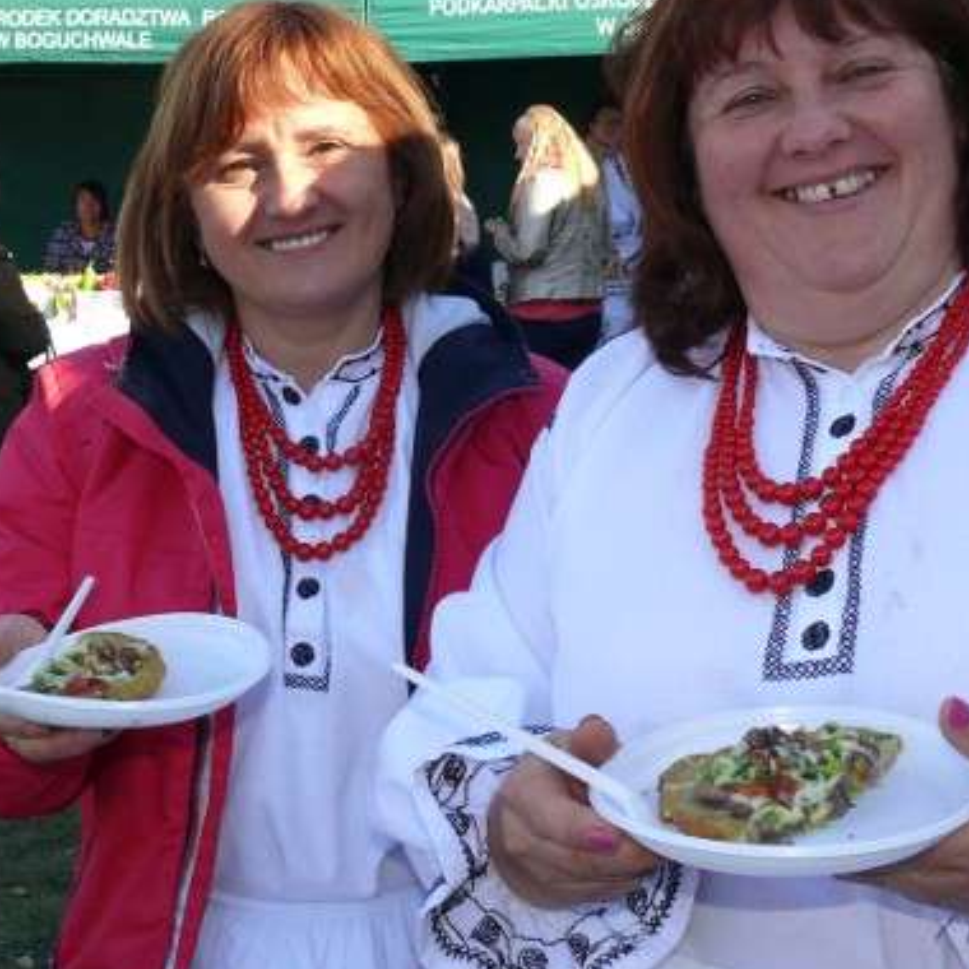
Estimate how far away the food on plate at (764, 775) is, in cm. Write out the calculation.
Edges: (660, 774), (894, 766)
True size ~ 18.6 cm
Size in pixels = sqrt((894 - 660)**2 + (774 - 766)**2) = 234 px
Focal length ~ 1600 px
Distance = focal length * true size / size in pixels = 1600 * 18.6 / 234 = 127.2 cm
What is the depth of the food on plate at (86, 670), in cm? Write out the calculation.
Edges: (34, 670), (163, 681)
True size ~ 13.5 cm
Size in pixels = sqrt((163 - 34)**2 + (681 - 670)**2) = 129 px
Distance = focal length * true size / size in pixels = 1600 * 13.5 / 129 = 167.4 cm
